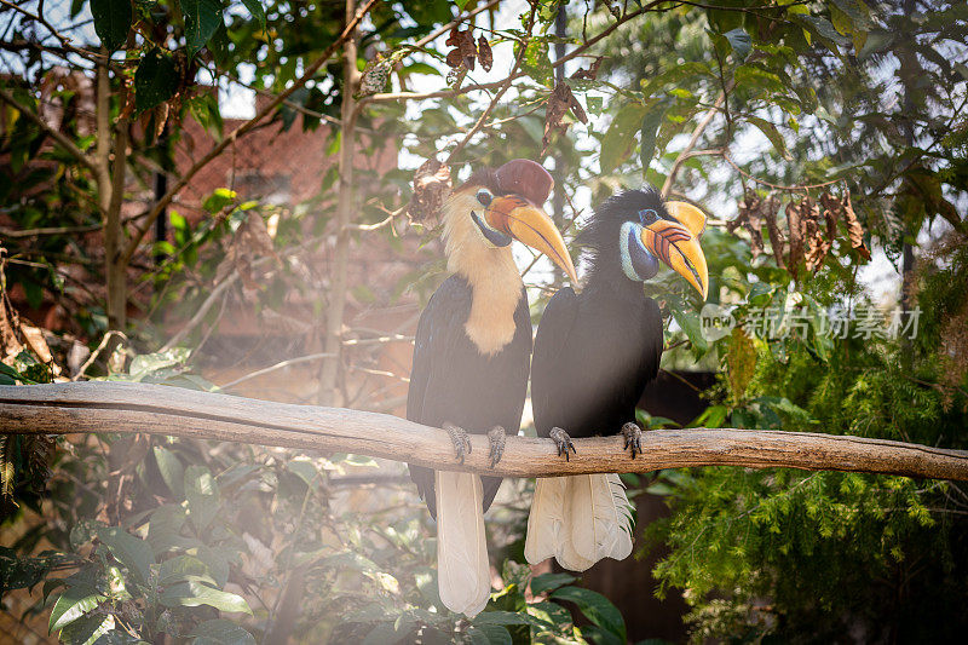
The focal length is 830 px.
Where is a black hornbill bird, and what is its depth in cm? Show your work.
Pixel: (479, 356)
Edges: (447, 603), (505, 163)
Span in pixels = √((505 - 447)² + (603 - 163)²) = 444 px
Real span ≈ 75.0 cm
Depth = focal length · real span / span in pixels = 830 · 75.0 / 444 = 140.2 cm
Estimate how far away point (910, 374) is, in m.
1.923
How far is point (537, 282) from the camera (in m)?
1.676
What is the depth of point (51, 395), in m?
1.257
